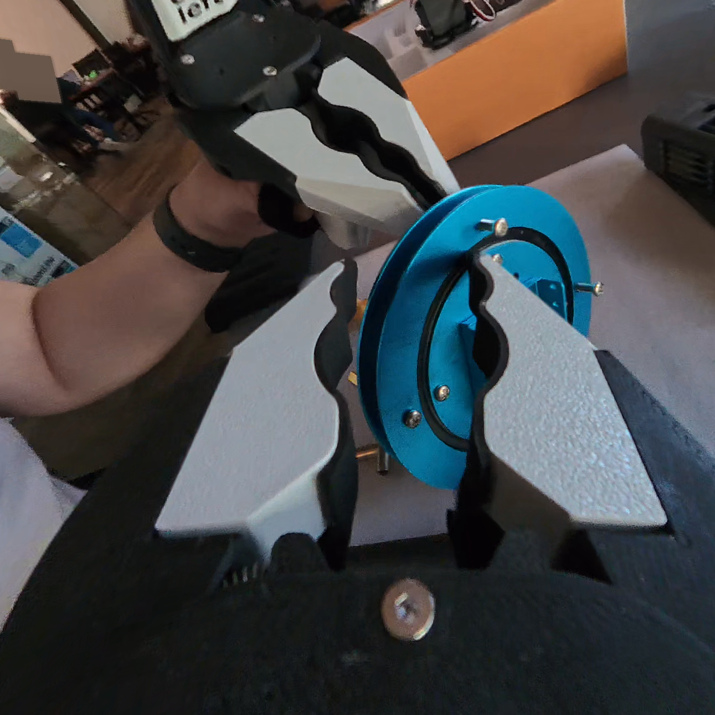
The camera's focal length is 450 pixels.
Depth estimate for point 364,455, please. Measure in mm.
247 mm
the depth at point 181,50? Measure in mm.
204 mm
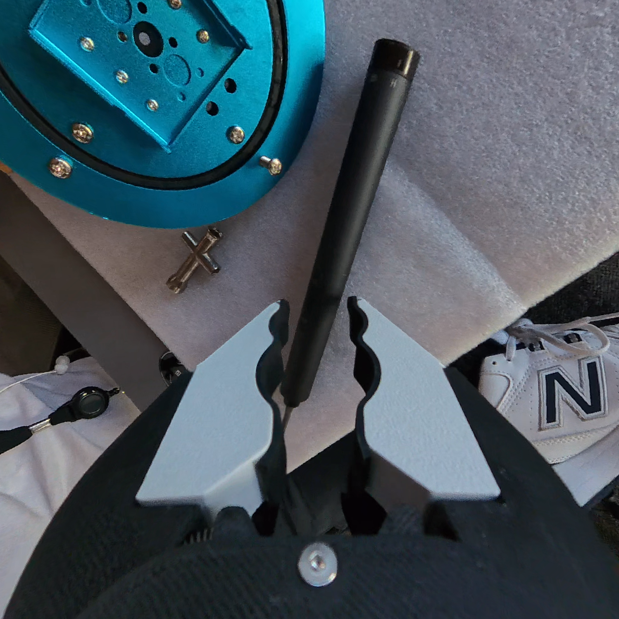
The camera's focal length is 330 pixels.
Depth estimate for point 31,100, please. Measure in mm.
108 mm
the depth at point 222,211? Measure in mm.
148 mm
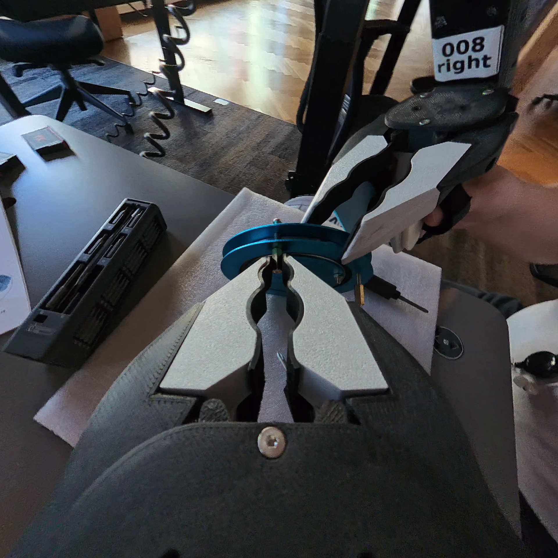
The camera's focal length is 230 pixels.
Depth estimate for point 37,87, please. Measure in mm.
1750 mm
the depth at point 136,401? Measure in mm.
62 mm
